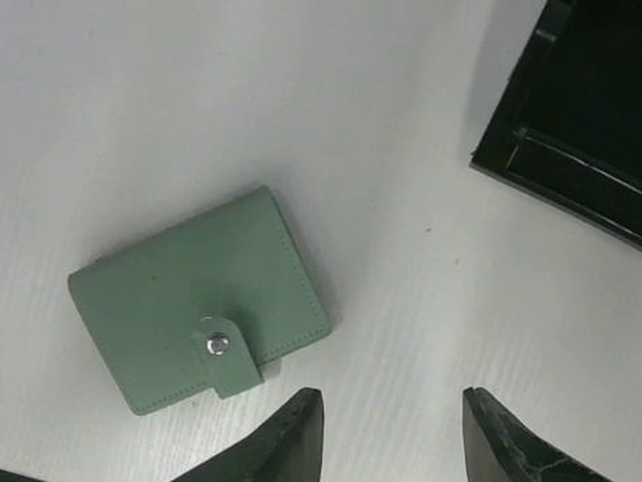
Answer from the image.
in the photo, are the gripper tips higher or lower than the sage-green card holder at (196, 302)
In the photo, the gripper tips appear lower than the sage-green card holder at (196, 302).
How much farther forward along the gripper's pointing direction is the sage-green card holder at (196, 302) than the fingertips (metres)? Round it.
0.10 m.
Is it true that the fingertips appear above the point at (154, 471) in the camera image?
Yes.
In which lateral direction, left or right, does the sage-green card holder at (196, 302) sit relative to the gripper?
From what I can see, left.
